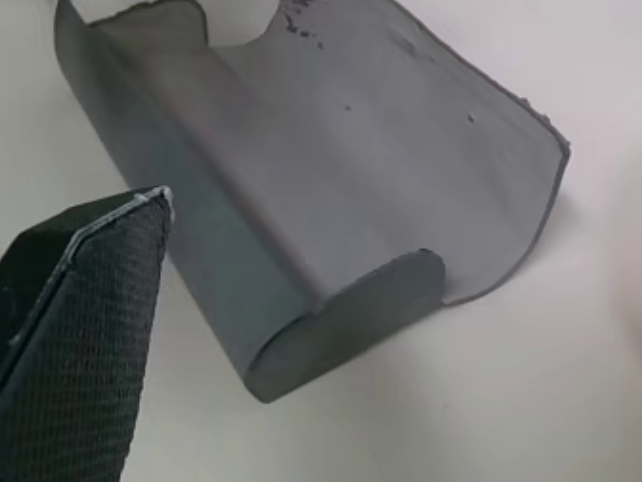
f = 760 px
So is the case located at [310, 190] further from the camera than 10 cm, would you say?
Yes.
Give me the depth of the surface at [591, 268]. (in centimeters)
23.5 cm.
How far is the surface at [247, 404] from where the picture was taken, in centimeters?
20.0 cm.
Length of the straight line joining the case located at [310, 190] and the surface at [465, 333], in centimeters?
7.3 cm.
